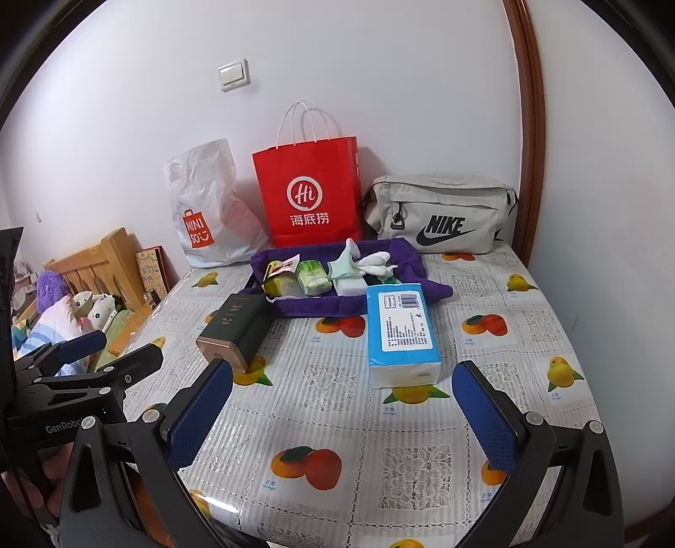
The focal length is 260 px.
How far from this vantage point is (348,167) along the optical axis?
0.527 m

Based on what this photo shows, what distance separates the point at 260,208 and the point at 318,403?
1.962ft

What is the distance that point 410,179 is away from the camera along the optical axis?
0.539m

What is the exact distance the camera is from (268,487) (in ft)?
0.733

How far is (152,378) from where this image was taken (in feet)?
1.170

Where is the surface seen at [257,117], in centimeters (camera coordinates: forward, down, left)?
(57.0, -46.2, 23.4)

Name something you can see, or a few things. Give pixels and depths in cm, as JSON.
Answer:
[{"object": "green tissue pack", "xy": [312, 278], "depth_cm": 49.6}, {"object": "dark green tin", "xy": [236, 329], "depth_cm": 36.1}, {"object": "blue tissue pack", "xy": [401, 333], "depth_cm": 32.8}, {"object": "purple cloth tray", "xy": [321, 308], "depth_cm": 44.2}]

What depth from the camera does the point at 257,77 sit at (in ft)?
1.645

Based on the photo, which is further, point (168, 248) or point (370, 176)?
point (168, 248)

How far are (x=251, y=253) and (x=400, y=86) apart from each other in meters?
0.583

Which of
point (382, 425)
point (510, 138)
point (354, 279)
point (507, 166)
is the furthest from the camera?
point (507, 166)

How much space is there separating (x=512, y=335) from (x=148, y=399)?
62.2cm

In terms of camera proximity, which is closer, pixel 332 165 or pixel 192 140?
pixel 332 165

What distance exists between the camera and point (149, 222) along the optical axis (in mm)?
781

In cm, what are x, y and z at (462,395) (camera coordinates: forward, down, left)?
(9.8, 4.7, -5.2)

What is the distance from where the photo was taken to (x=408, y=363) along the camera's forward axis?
29.3 cm

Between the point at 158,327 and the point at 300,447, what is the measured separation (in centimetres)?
42.7

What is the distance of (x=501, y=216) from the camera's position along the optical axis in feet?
1.742
